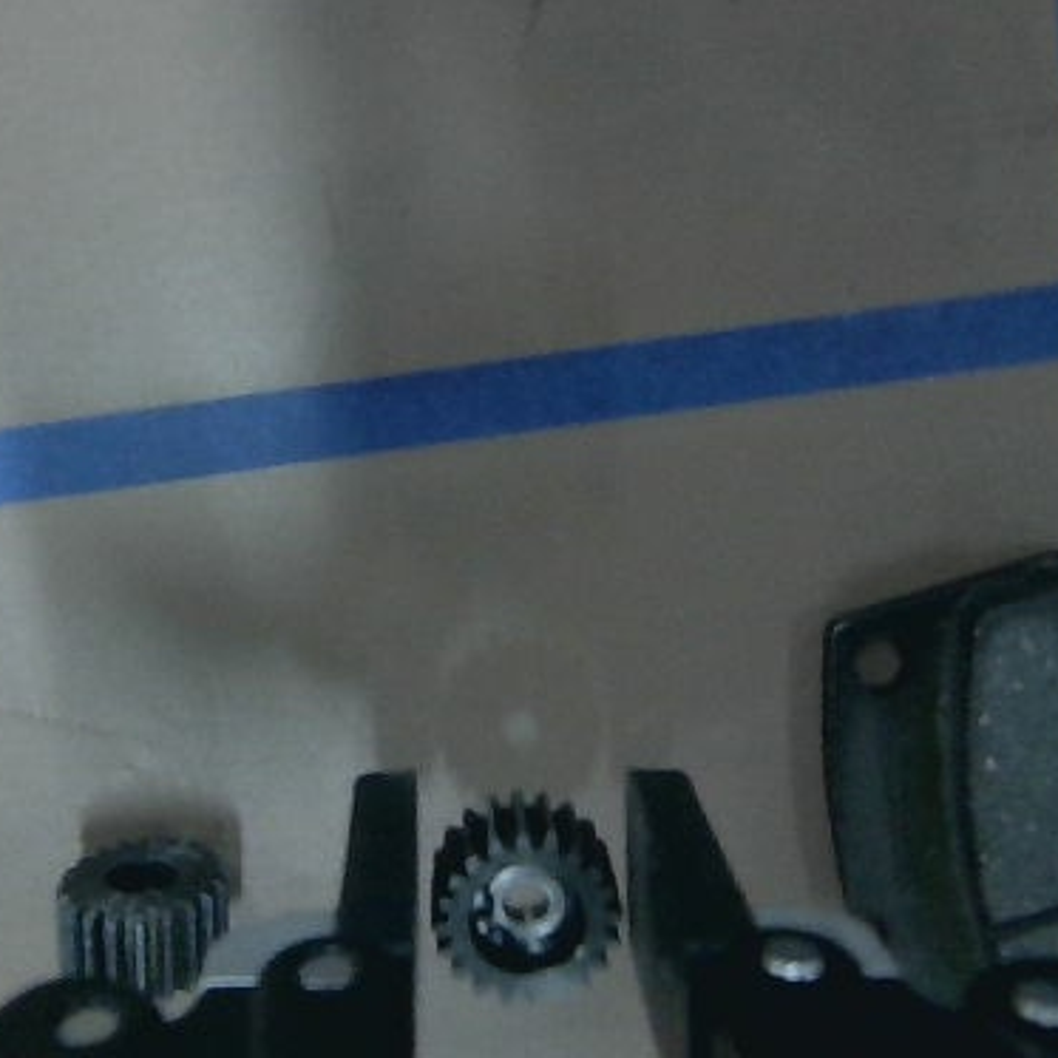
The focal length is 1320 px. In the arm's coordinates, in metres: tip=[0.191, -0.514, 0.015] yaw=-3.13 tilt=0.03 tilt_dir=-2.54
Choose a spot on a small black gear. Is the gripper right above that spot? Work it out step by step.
Small black gear: pixel (520, 875)
Where the gripper would land: (521, 854)
Gap right in the image ≈ -0.001 m
Gap up in the image ≈ 0.002 m
Image right, in the arm's axes = (cos(yaw), sin(yaw)) = (cos(-3.13), sin(-3.13)) = (-1.000, -0.012)
Image up, in the arm's axes = (-sin(yaw), cos(yaw)) = (0.012, -1.000)
Move = gap right · image right + gap up · image up = -0.001 · (-1.000, -0.012) + 0.002 · (0.012, -1.000) = (0.001, -0.002) m
Target = tip + move = (0.191, -0.514) + (0.001, -0.002) = (0.192, -0.516) m
Distance to move = √(0.001² + (-0.002)²) = 0.002 m
Lined up (within 0.02 m)? 0.002 < 0.02, so yes
